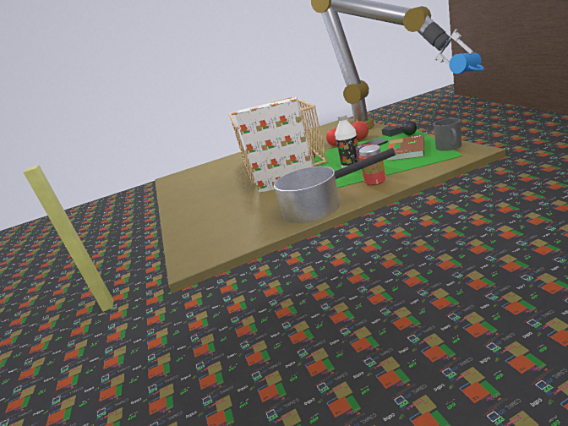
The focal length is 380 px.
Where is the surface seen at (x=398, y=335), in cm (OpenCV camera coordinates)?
(52.9, 56.9, 173.6)

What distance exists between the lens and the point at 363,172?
3.632ft

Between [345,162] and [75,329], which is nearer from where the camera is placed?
[345,162]

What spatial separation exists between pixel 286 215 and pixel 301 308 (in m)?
1.191

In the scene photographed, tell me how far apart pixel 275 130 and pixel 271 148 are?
0.059 meters

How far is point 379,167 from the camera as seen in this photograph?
1085mm

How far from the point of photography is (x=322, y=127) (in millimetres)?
1970

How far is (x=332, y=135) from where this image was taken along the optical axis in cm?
155.3

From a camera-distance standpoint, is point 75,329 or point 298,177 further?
point 75,329

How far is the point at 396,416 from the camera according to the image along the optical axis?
1.393 metres

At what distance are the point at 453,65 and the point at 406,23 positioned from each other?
26.9cm

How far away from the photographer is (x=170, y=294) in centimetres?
260.7

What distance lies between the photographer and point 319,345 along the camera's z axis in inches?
71.77

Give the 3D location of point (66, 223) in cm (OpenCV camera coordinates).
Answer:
(-129.5, 6.3, 239.5)

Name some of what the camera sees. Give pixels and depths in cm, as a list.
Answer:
- box [274, 140]: 123.0 cm
- jar [374, 171]: 108.7 cm
- pot [319, 195]: 98.1 cm
- mug [447, 134]: 119.2 cm

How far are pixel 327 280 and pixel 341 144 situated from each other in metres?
1.205

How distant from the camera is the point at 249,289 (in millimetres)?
2410

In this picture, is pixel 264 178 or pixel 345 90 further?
pixel 345 90
